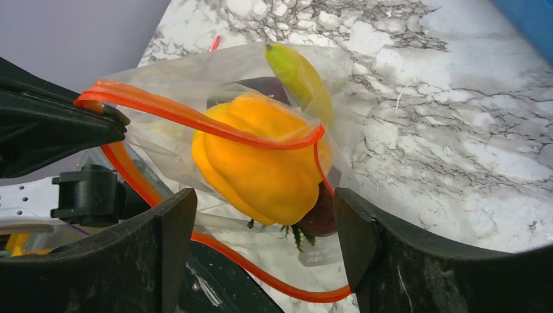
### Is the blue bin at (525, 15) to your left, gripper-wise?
no

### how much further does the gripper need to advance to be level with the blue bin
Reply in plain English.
17.9 centimeters in the pointing direction.

